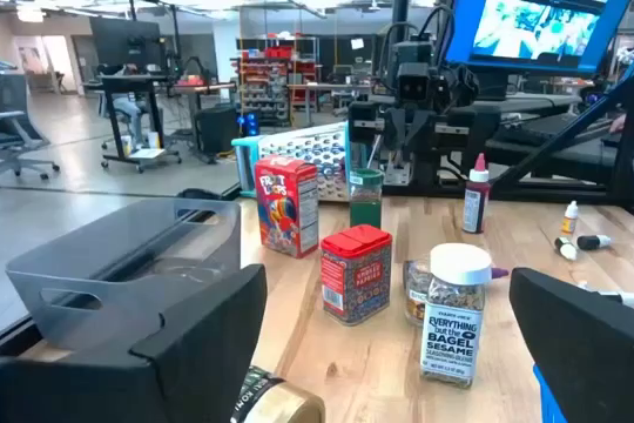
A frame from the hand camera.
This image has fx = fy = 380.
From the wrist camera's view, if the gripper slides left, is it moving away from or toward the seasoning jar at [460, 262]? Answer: away from
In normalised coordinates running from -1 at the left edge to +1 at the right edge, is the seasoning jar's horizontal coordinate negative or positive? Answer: positive
